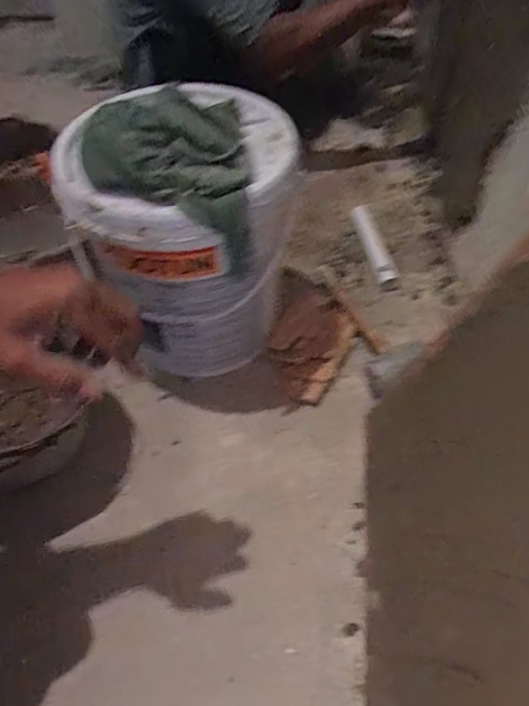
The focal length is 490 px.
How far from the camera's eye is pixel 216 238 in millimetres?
573

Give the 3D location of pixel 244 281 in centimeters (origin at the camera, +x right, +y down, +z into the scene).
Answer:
(-2.7, -9.6, 64.9)

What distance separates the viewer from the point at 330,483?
68.6cm

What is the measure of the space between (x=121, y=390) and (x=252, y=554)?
34.2 centimetres

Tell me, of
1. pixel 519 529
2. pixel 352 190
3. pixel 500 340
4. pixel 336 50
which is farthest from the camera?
pixel 352 190

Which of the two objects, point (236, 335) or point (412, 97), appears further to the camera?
point (412, 97)

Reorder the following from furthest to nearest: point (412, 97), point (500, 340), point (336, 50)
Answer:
point (412, 97)
point (336, 50)
point (500, 340)

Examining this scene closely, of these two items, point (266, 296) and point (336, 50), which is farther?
point (336, 50)

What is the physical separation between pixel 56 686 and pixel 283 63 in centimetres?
107.9

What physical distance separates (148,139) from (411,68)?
0.950m

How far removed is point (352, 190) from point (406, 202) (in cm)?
13.1

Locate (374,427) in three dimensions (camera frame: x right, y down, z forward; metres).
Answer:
(0.158, 0.107, 0.698)

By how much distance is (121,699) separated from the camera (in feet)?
1.773

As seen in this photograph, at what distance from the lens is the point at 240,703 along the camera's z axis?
0.539 metres

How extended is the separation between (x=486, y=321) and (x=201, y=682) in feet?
1.662

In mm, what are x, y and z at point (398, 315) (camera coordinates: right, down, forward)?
(248, -70, 897)

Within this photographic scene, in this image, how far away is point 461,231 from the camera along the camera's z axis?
91.1 centimetres

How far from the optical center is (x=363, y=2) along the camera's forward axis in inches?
35.68

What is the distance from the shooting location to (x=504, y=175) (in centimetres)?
75.6

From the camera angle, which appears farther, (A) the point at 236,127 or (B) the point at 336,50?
(B) the point at 336,50

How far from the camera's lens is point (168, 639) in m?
0.583

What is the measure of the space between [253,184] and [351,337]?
35.0 cm

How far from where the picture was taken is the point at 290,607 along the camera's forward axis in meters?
0.599
